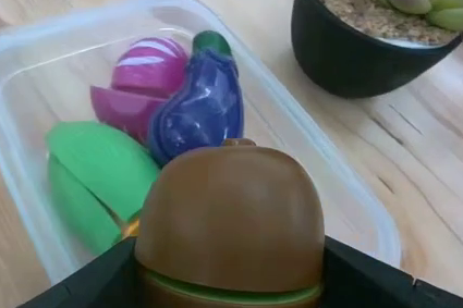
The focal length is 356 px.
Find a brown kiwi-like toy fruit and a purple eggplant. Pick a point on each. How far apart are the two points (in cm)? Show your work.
Brown kiwi-like toy fruit: pixel (230, 257), depth: about 7.8 cm
Purple eggplant: pixel (196, 99), depth: about 14.1 cm
Offset across the image: about 5.1 cm
Depth offset = 14.1 - 7.8 = 6.3 cm
Distance = sqrt(offset across the image^2 + depth offset^2) = sqrt(5.1^2 + 6.3^2) = 8.1 cm
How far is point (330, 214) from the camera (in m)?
0.202
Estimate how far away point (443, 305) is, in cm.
6.3
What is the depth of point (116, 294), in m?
0.078
